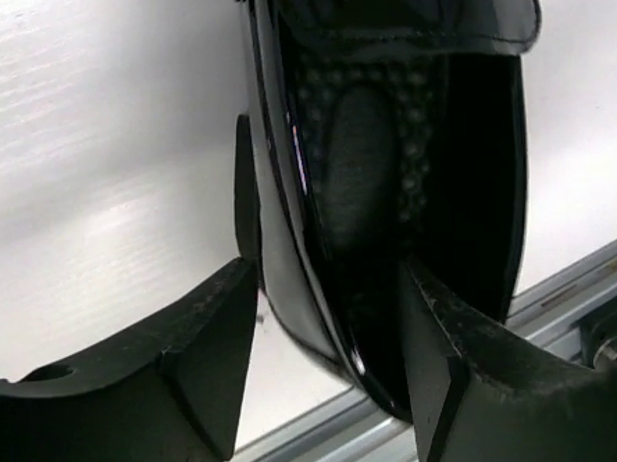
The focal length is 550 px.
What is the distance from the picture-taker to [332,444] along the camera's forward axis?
12.05 inches

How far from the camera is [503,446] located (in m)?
0.052

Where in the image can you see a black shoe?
(385,77)

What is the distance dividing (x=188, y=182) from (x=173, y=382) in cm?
14.0

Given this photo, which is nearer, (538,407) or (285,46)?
(538,407)

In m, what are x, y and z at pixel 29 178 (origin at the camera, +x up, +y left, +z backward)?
(0.018, 0.095, -0.192)

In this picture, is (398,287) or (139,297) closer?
(398,287)

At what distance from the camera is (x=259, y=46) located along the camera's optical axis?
0.128 m

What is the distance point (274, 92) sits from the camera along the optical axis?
130 millimetres

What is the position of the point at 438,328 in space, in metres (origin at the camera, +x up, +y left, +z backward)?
(-0.017, -0.022, -0.092)

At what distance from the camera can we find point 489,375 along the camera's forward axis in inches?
2.72

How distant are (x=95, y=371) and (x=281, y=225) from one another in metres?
0.075

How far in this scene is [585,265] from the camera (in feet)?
1.053

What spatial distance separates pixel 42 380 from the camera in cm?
7.2

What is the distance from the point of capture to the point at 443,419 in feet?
0.266

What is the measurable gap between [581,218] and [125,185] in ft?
0.803

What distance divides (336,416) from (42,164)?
196mm

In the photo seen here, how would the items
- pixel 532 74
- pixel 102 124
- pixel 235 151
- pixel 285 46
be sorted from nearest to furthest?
pixel 285 46, pixel 102 124, pixel 235 151, pixel 532 74
